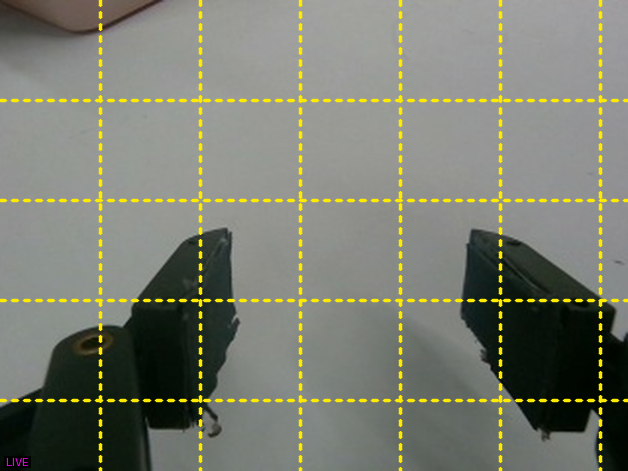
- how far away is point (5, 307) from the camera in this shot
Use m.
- Looks like 0.142m.
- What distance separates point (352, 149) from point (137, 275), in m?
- 0.096m
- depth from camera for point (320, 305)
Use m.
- Close to 0.134m.
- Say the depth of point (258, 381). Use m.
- 0.120m, roughly.
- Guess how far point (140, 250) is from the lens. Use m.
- 0.153m.
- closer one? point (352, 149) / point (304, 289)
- Point (304, 289) is nearer.
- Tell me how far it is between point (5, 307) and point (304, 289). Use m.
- approx 0.102m
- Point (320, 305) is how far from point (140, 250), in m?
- Roughly 0.069m.
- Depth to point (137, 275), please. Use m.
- Its depth is about 0.146m.
